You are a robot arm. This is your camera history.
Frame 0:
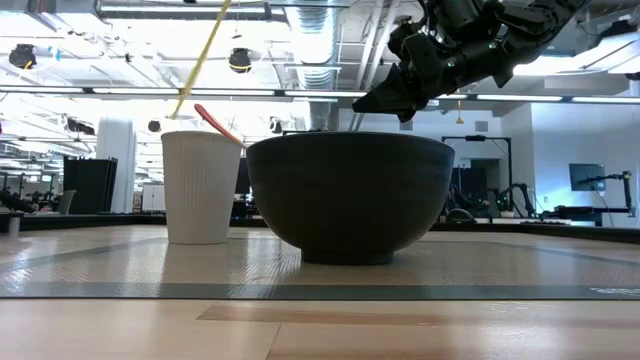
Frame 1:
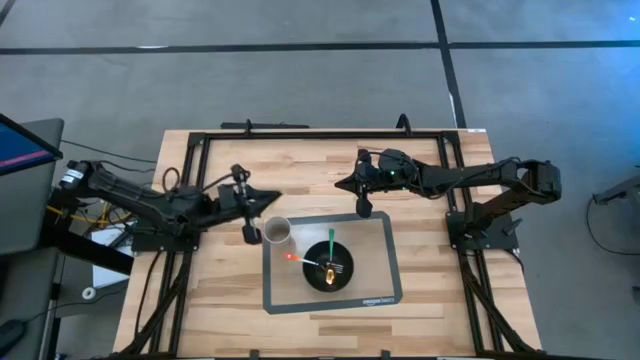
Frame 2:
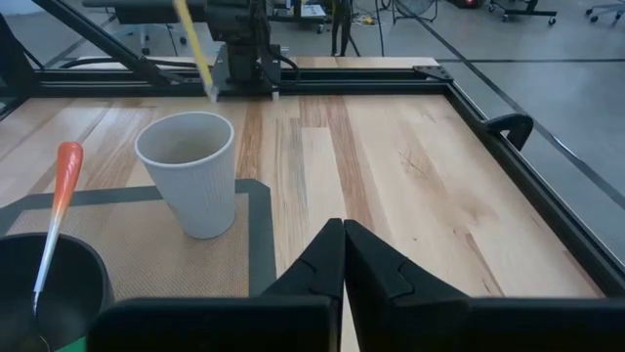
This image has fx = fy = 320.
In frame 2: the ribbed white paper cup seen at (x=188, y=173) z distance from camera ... 10 inches
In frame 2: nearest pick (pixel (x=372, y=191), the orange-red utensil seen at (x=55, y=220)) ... the orange-red utensil seen at (x=55, y=220)
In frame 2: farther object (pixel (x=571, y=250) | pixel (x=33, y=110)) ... pixel (x=33, y=110)
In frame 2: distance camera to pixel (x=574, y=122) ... 82 inches
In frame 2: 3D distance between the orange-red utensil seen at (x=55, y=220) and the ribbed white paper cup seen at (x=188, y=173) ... 4 inches
